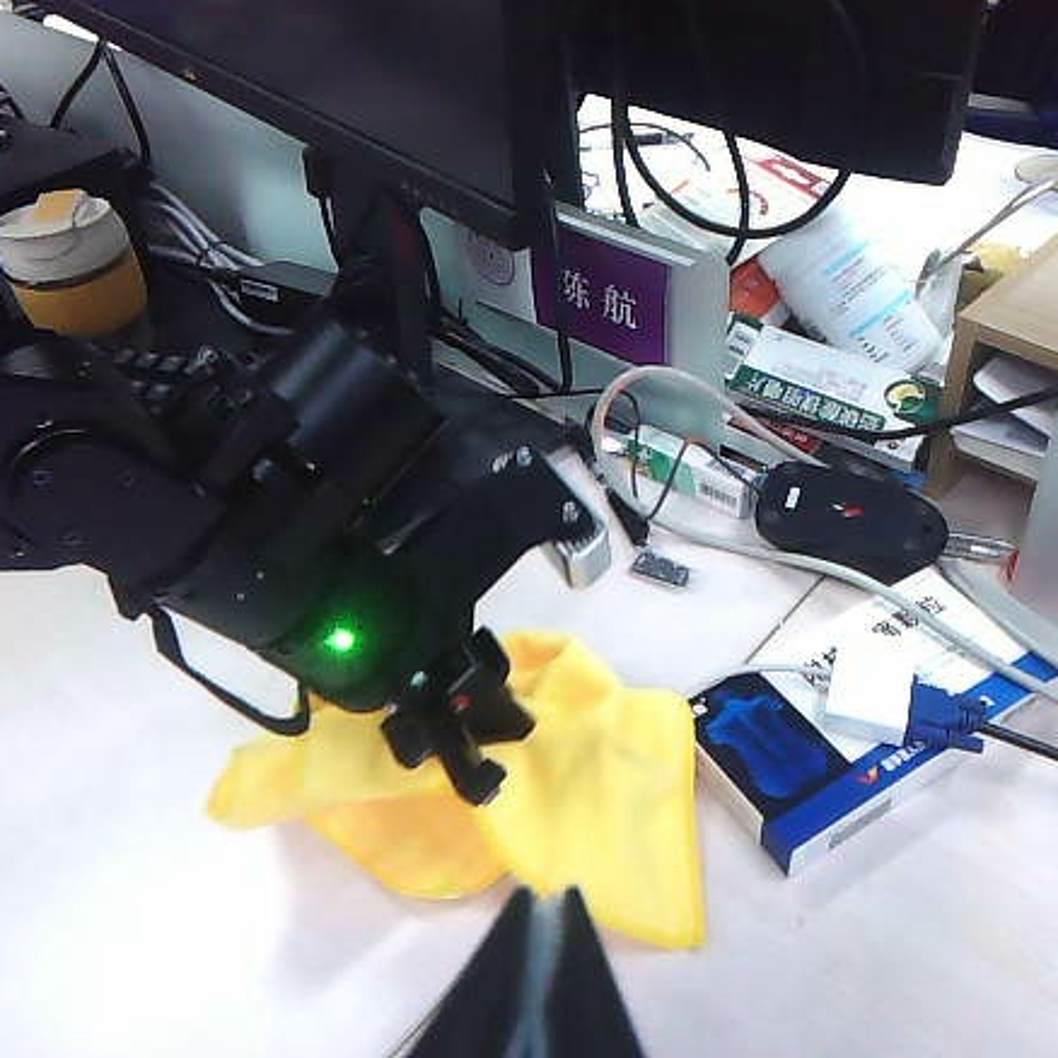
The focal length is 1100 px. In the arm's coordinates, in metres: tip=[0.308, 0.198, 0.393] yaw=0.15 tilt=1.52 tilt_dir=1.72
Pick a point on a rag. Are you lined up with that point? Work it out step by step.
Rag: pixel (588, 795)
Going straight down, the gripper lands: below the picture
Error right in the picture ≈ -0.024 m
Error up in the picture ≈ 0.271 m
Picture right, in the arm's axes = (cos(yaw), sin(yaw)) = (cos(0.15), sin(0.15)) = (0.989, 0.149)
Picture up, in the arm's axes = (-sin(yaw), cos(yaw)) = (-0.149, 0.989)
Move = error right × picture right + error up × picture up = -0.024 × (0.989, 0.149) + 0.271 × (-0.149, 0.989) = (-0.064, 0.264) m
Target = tip + move = (0.308, 0.198) + (-0.064, 0.264) = (0.244, 0.462) m
Length of the move = √((-0.064)² + 0.264²) = 0.272 m
Lined up (within 0.02 m)? 0.272 ≥ 0.02, so no
